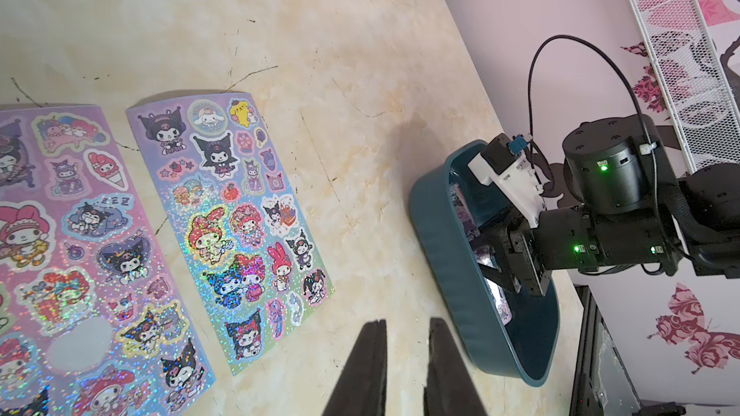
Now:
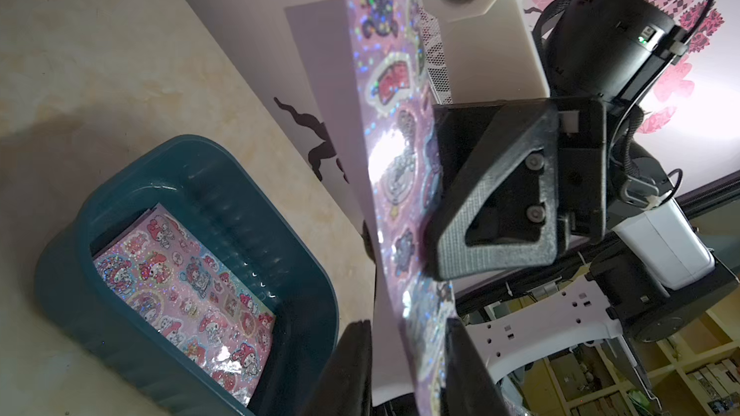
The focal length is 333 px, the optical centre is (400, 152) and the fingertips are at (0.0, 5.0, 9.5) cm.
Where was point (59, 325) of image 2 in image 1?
[413, 227]
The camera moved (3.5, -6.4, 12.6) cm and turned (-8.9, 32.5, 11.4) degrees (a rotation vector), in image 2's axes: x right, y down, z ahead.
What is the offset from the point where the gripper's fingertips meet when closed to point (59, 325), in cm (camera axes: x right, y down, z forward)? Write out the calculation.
Same point in image 1: (413, 227)
Lens distortion: small
Corrected for the turn = (413, 227) rotated by (8.9, -32.5, -11.4) degrees = (221, 196)
Parallax in x = 221 - 59 = 162 px
Pixels from centre = 221 - 400 = -179 px
Depth = (focal length * move right - pixels from centre * move ahead) / parallax = (333 * 3.5 - (-179) * 12.6) / 162 = (1165.5 - (-2255.4)) / 162 = 3420.9 / 162 = 21.1 cm
Right of the camera: about -21.7 cm
Down from the camera: about 10.4 cm
From the fingertips = (right, down, depth) - fingertips = (-21.7, 10.4, 21.1) - (0.0, 5.0, 9.5) = (-21.7, 5.4, 11.6) cm
Would the fingertips close on that exact spot? no
